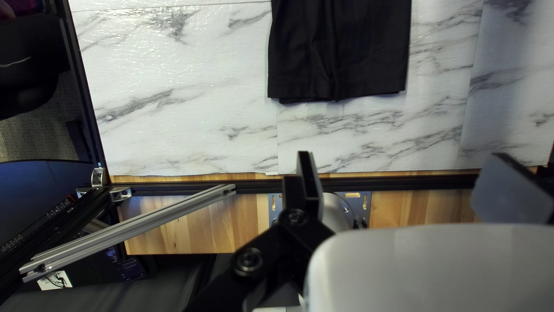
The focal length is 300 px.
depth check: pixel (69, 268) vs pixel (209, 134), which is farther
pixel (69, 268)
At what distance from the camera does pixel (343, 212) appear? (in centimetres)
roughly 53.9 centimeters
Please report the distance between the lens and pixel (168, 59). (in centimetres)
roughly 48.2 centimeters
